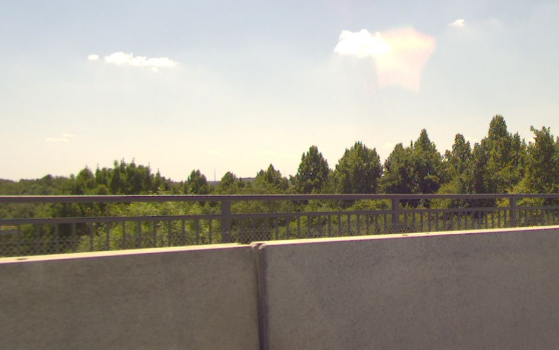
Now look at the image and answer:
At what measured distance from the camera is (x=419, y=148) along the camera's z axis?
2292 inches

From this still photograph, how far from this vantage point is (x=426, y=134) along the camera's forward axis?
59940 millimetres

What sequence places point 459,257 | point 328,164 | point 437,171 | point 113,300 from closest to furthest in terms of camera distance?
1. point 113,300
2. point 459,257
3. point 437,171
4. point 328,164

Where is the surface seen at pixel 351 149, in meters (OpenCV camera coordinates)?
(8.72, -2.93, 71.48)

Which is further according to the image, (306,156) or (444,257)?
(306,156)

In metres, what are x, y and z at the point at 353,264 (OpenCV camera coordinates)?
(6.47, 7.44, 51.63)

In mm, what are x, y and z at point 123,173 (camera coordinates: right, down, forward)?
(-11611, -99, 49150)

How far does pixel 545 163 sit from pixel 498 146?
9.75 meters

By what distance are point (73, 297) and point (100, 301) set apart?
4.93ft

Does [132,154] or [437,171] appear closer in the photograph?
[132,154]

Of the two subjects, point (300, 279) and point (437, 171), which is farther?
point (300, 279)

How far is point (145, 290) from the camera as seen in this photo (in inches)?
1003

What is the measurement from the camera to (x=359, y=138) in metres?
71.4

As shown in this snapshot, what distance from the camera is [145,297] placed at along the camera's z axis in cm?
2556

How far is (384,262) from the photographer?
4206 cm

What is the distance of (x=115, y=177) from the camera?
48.8 meters

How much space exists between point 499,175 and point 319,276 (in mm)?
20187

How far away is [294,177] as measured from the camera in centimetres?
7983

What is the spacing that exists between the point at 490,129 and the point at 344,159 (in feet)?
72.9

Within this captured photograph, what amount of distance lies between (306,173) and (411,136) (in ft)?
69.4

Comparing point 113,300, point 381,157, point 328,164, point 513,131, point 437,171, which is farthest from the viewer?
point 328,164

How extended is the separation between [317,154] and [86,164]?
34.6m

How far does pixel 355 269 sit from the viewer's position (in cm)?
4263
